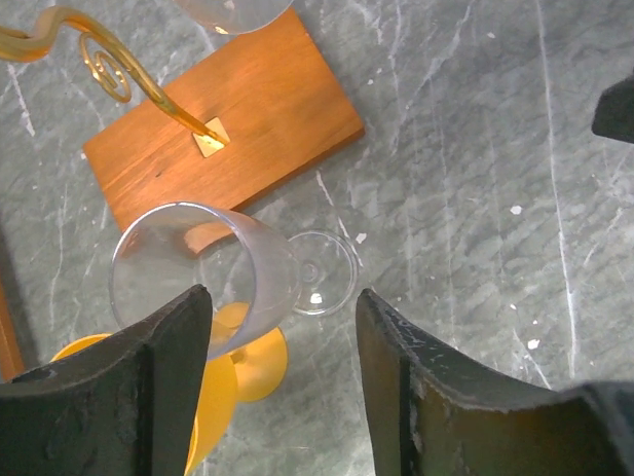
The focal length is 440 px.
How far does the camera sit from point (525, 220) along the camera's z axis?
0.318 meters

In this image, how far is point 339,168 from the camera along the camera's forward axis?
34.7 centimetres

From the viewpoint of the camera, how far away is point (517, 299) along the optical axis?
31.6 cm

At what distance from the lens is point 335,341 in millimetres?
339

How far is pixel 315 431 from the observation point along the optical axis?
33.8 cm

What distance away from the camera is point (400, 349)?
9.2 centimetres

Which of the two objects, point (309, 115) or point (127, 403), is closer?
point (127, 403)

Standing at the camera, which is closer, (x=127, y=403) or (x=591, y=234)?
(x=127, y=403)

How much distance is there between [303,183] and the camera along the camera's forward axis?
0.352 meters

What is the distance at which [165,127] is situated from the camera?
35.7 centimetres

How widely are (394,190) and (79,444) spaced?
300mm

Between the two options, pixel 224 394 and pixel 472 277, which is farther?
pixel 472 277

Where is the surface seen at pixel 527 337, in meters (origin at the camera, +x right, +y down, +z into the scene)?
(0.147, 0.070, 0.313)

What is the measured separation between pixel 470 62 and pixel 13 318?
0.451 meters

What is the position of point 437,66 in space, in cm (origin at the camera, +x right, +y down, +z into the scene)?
(9.0, -12.9, 33.7)

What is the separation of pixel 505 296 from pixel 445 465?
28.1 centimetres

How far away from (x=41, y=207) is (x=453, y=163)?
365 millimetres

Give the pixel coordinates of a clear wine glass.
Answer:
(208, 264)
